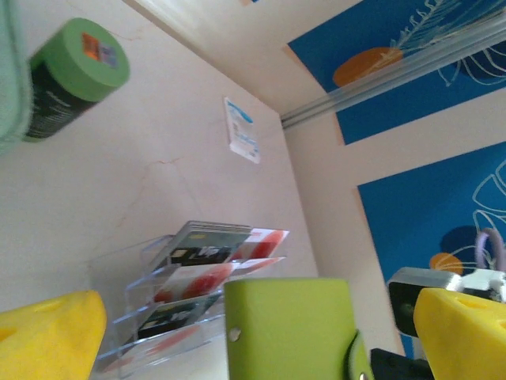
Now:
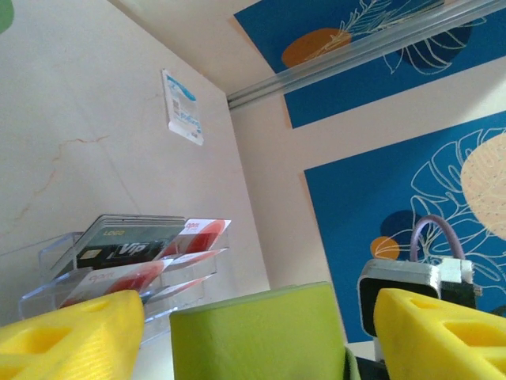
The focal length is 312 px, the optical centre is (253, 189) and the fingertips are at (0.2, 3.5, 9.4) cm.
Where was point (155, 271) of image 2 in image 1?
[225, 272]
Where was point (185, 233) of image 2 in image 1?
[249, 240]
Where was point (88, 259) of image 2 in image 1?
[176, 257]
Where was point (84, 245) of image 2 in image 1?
[176, 245]
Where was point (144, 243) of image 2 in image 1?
[218, 247]
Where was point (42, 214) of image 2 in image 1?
[134, 222]
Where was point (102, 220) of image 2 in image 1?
[189, 225]
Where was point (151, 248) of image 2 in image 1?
[222, 252]
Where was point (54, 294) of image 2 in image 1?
[152, 285]
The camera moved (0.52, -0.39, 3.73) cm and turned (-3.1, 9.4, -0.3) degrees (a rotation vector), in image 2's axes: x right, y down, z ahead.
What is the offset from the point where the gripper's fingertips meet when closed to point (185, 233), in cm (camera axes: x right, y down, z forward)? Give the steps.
In image 1: (249, 240)
Lens distortion: small, but there's too little parallax to triangulate reliably
Depth: about 28.3 cm
Right of the camera = (x - centre x) * depth / focal length = (185 - 253) * 28.3 / 312 = -6.2 cm
Down from the camera = (y - centre y) * depth / focal length = (233 - 189) * 28.3 / 312 = 4.0 cm
From the fingertips = (right, down, depth) - fingertips = (-6.2, 4.0, 28.3) - (0.2, 3.5, 9.4) = (-6.4, 0.5, 18.9) cm
Is that point where the fingertips would close? no
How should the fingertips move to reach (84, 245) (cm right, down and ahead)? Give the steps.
In image 1: (176, 245)
Lens distortion: small
With the camera's turn undone = (176, 245) rotated by (3.1, -9.4, 0.3) degrees = (120, 230)
Shift in x = 120 - 84 = 36 px
Pixels from centre = 120 - 253 = -133 px
Depth = (focal length * move right - pixels from centre * move ahead) / shift = (312 * 0.52 - (-133) * 3.73) / 36 = (162.24 - (-496.09)) / 36 = 658.33 / 36 = 18.3 cm
Right of the camera = (x - centre x) * depth / focal length = (84 - 253) * 18.3 / 312 = -9.9 cm
Down from the camera = (y - centre y) * depth / focal length = (245 - 189) * 18.3 / 312 = 3.3 cm
From the fingertips = (right, down, depth) - fingertips = (-9.9, 3.3, 18.3) - (0.2, 3.5, 9.4) = (-10.1, -0.2, 8.9) cm
Is that point where the fingertips would close? no
